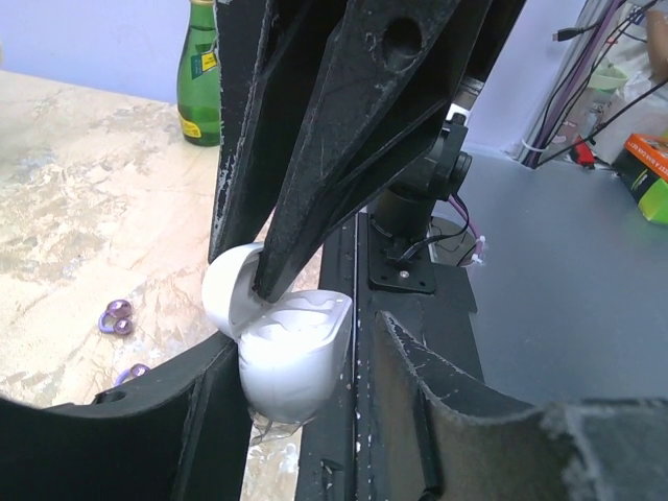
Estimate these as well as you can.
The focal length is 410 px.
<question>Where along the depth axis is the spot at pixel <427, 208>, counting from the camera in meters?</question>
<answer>0.433</answer>
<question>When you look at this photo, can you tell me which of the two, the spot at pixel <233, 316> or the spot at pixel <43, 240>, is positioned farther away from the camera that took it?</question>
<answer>spot at pixel <43, 240></answer>
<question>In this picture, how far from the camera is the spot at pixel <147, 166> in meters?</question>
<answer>0.502</answer>
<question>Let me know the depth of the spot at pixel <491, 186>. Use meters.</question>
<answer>0.614</answer>
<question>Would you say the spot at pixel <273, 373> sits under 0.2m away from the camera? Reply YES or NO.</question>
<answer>YES</answer>
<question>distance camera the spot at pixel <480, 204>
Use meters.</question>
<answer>0.571</answer>
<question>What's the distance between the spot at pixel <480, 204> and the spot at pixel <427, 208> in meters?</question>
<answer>0.174</answer>
